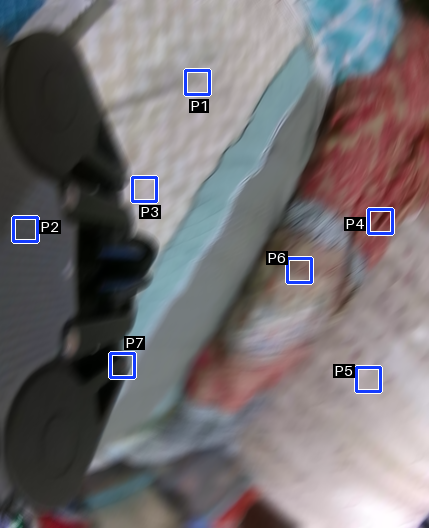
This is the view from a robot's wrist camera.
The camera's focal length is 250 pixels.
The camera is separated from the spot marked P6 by 543 millimetres.
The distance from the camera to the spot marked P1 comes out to 216 millimetres.
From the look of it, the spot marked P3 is 266 millimetres from the camera.
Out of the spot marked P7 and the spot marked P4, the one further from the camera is the spot marked P4.
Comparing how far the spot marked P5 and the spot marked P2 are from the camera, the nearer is the spot marked P2.
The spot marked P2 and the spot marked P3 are 240 millimetres apart.
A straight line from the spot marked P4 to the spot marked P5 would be 757 millimetres long.
